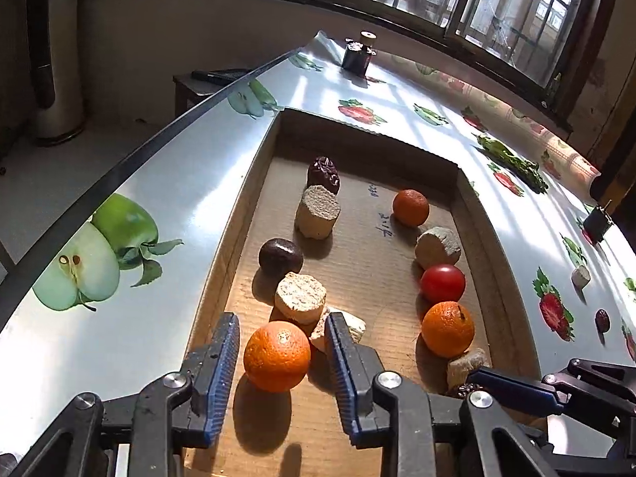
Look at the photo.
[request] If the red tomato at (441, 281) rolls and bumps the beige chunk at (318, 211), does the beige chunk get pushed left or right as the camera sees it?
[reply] left
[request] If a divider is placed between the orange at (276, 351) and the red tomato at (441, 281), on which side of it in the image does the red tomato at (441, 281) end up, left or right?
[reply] right
